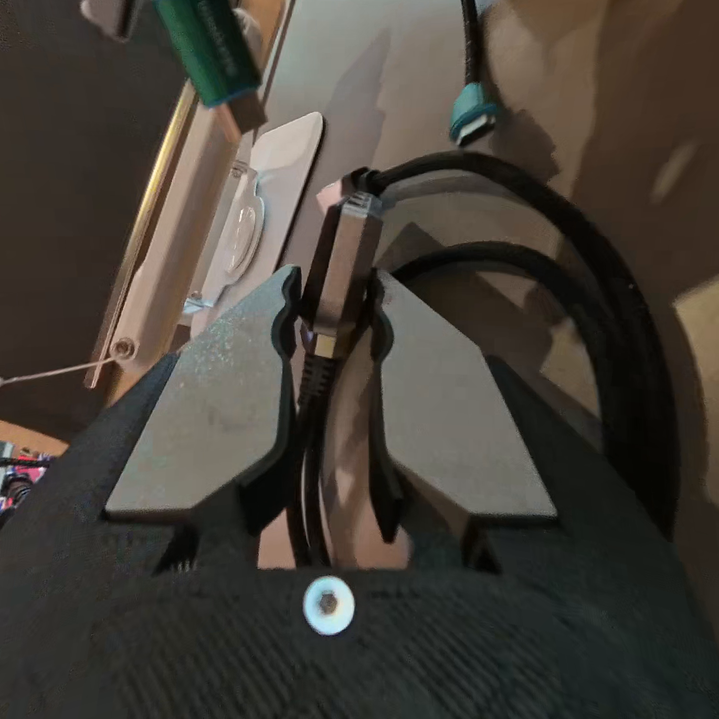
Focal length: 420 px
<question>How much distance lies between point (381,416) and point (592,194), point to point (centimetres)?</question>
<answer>10.9</answer>
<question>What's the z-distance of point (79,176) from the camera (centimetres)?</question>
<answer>22.3</answer>
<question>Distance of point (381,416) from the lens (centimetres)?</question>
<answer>8.1</answer>
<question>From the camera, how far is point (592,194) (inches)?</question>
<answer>5.3</answer>
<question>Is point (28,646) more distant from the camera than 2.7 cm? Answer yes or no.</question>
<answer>Yes</answer>
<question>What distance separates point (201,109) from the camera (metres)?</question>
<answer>0.209</answer>
